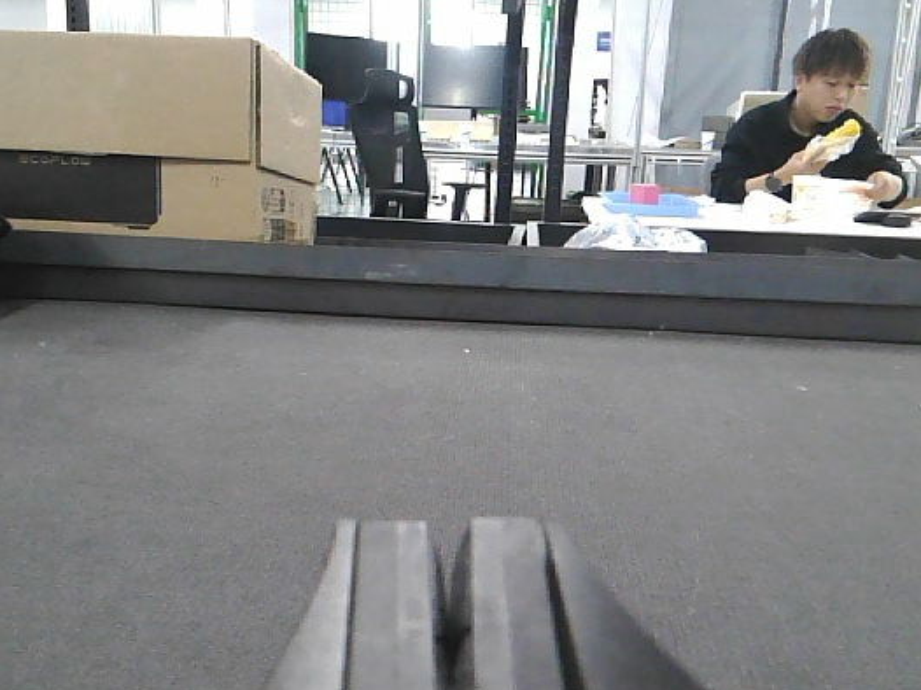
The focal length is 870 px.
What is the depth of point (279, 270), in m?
0.974
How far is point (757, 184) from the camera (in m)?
2.133
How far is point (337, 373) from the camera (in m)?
0.777
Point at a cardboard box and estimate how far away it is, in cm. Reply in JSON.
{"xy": [160, 135], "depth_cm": 96.7}
